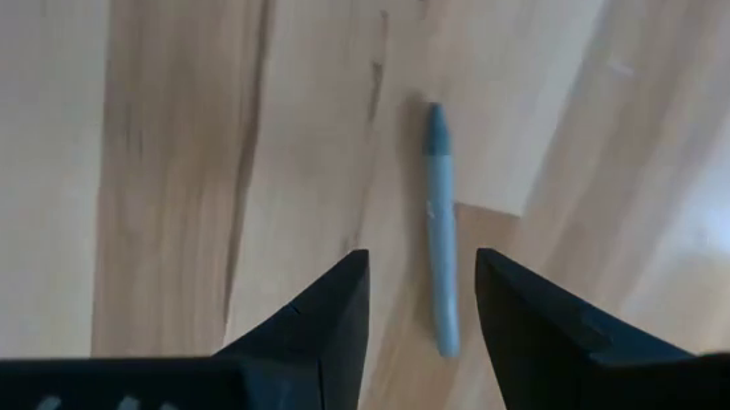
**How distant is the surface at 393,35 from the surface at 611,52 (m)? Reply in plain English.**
Between the surface at 611,52 and the surface at 393,35, the distance is 0.065 meters.

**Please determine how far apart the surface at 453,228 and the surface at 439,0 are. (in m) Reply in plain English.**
The straight-line distance between the surface at 453,228 and the surface at 439,0 is 0.070 meters.

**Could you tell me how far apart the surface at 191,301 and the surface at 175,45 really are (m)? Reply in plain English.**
The estimated distance from the surface at 175,45 to the surface at 191,301 is 0.082 meters.

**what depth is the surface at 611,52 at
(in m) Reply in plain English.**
The surface at 611,52 sits 0.122 meters from the camera.

